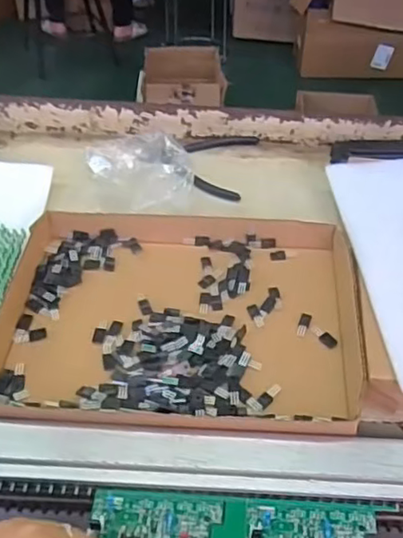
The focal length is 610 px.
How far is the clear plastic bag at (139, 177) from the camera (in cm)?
68.4
